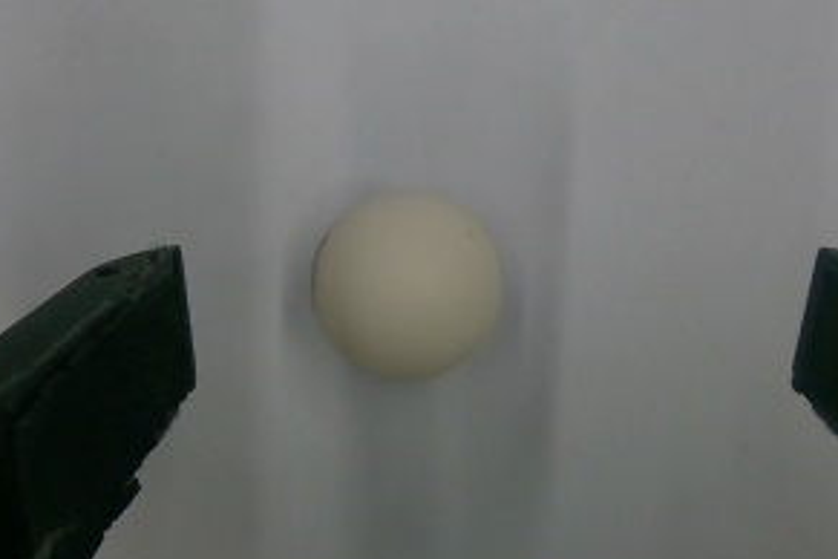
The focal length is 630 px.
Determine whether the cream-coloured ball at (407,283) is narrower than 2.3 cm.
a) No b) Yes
a

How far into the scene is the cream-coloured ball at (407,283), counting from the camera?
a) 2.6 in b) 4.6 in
b

